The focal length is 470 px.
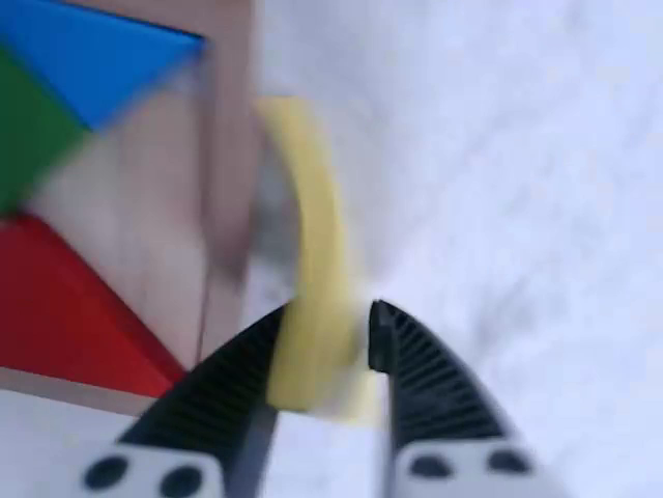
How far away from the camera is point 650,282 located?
132mm

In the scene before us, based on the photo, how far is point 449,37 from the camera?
11.0cm

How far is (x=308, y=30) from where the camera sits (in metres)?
0.11

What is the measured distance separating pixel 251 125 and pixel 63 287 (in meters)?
0.07

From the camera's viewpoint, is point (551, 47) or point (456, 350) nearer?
point (551, 47)

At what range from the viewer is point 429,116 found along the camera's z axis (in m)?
0.12

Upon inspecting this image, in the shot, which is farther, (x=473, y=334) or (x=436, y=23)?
(x=473, y=334)

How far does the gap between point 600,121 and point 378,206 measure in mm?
56

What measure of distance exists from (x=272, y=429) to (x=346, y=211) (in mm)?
57

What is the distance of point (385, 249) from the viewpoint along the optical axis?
13.0 cm

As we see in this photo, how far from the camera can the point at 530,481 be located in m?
0.07

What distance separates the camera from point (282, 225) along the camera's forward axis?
12.7 cm

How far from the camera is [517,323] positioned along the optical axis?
0.14 metres

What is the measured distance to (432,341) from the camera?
11.0 cm

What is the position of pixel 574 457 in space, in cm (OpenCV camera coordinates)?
(8.5, 7.4, 16.1)

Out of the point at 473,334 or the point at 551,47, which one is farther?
the point at 473,334

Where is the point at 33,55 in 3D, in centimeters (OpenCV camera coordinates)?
(-6.5, -4.2, 10.6)

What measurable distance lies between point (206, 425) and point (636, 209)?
0.384ft

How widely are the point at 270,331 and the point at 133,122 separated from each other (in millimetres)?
61

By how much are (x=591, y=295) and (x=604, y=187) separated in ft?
0.11

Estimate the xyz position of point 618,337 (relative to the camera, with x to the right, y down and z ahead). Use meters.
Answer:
(0.087, 0.028, 0.140)
